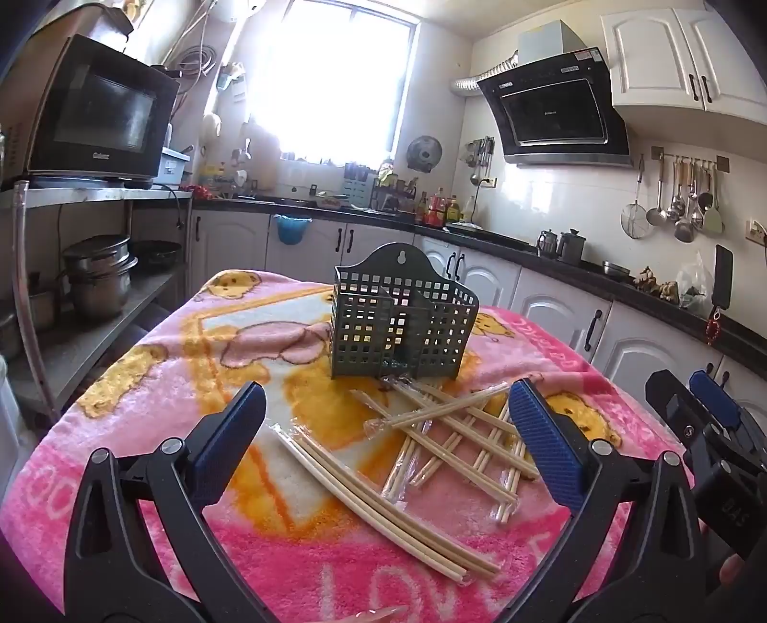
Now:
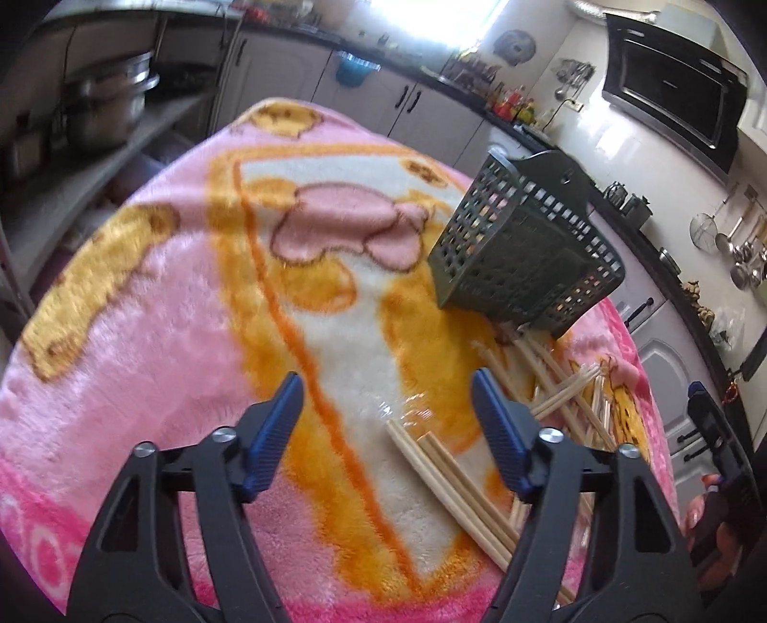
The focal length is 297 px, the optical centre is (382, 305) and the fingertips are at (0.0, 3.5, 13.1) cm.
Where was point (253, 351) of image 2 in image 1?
[207, 405]
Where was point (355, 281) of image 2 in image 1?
[270, 372]
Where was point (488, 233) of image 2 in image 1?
[336, 320]
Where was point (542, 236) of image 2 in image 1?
[372, 308]
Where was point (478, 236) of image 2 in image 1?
[336, 325]
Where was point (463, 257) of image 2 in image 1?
[333, 341]
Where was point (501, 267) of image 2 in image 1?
[358, 337]
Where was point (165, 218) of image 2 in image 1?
[159, 351]
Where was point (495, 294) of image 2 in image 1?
[369, 359]
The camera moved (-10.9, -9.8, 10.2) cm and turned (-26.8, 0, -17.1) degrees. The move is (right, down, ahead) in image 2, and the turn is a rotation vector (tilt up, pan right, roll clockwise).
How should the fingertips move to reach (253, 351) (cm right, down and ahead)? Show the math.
Same point in image 1: (207, 405)
Lens distortion: too large to triangulate
Estimated depth ≈ 14.9 cm
Right of the camera ≈ -7.0 cm
Down from the camera ≈ 2.5 cm
Offset = (right, down, depth) - fingertips = (-7.0, 2.5, 14.9) - (0.0, 3.5, 13.1) = (-7.0, -1.0, 1.8) cm
Would closing now pinch that exact spot? no
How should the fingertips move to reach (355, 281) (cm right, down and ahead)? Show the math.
Same point in image 1: (270, 372)
Lens distortion: small
Corrected for the turn = (270, 372) rotated by (26.8, 0, 17.1) degrees = (273, 195)
Shift in y = 195 - 281 = -86 px
Pixels from centre = 195 - 305 = -110 px
Depth = (focal length · move down - pixels from centre · move ahead) / shift = (297 · (-9.8) - (-110) · 10.2) / (-86) = (-2910.6 - (-1122)) / (-86) = -1788.6 / (-86) = 20.8 cm
Right of the camera = (x - centre x) · depth / focal length = (355 - 382) · 20.8 / 297 = -1.9 cm
Down from the camera = (y - centre y) · depth / focal length = (281 - 305) · 20.8 / 297 = -1.7 cm
Offset = (right, down, depth) - fingertips = (-1.9, -1.7, 20.8) - (0.0, 3.5, 13.1) = (-1.9, -5.2, 7.7) cm
Would closing now pinch that exact spot? no
